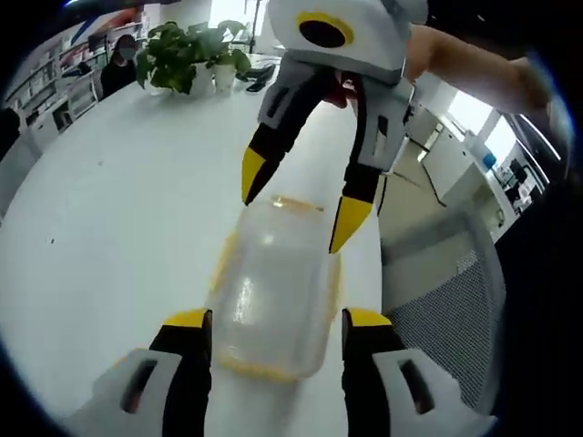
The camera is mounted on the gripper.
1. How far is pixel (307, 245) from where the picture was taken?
269mm.
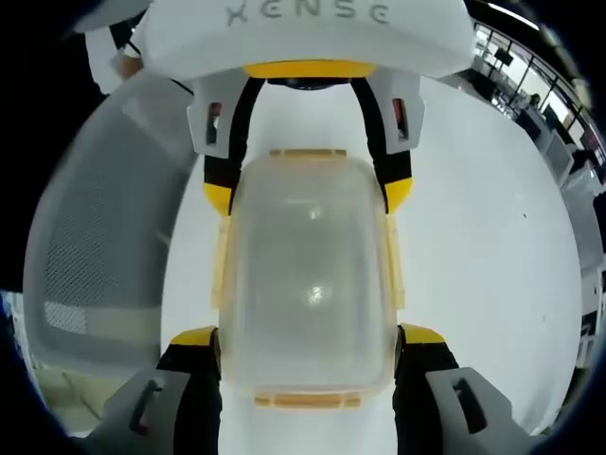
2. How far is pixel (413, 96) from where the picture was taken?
69mm.
